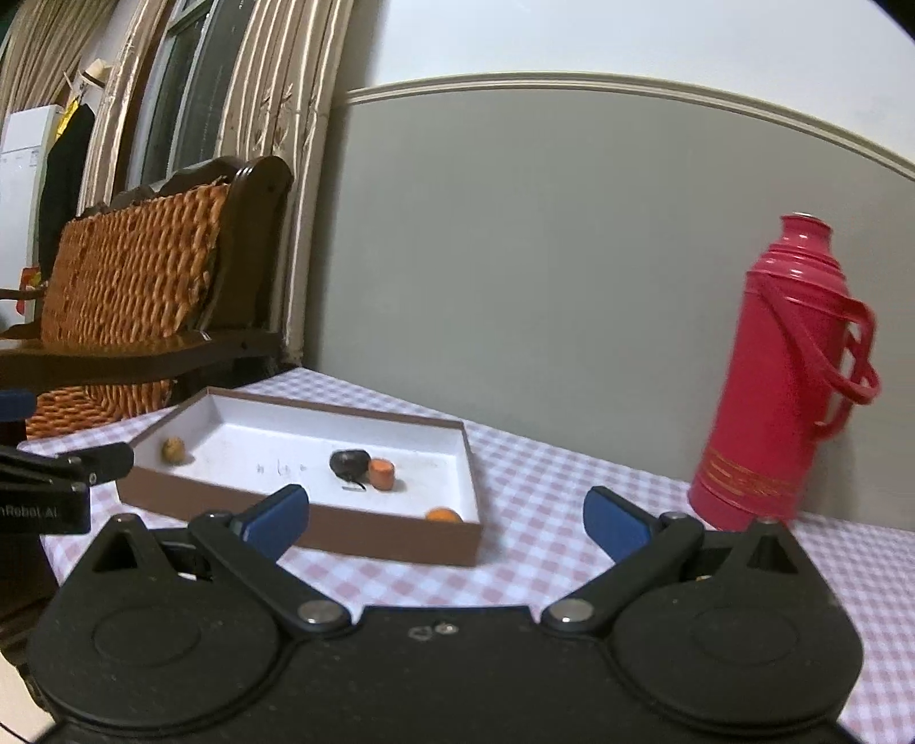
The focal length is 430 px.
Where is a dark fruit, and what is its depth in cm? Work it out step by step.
Location: (347, 463)
Opposite edges: (329, 462), (367, 470)
Size in pixels = sqrt((367 - 329)^2 + (470 - 462)^2) = 39 px
True size ≈ 4.0 cm
Distance from the camera = focal length * true size / size in pixels = 430 * 4.0 / 39 = 44.1 cm
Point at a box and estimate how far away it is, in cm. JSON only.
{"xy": [249, 445], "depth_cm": 45.2}
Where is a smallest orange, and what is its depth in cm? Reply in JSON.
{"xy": [440, 515], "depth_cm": 32.8}
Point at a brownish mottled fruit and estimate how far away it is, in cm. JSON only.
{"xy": [172, 448], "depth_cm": 37.1}
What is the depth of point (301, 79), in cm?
65.0
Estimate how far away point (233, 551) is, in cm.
7.1
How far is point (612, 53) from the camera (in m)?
0.480
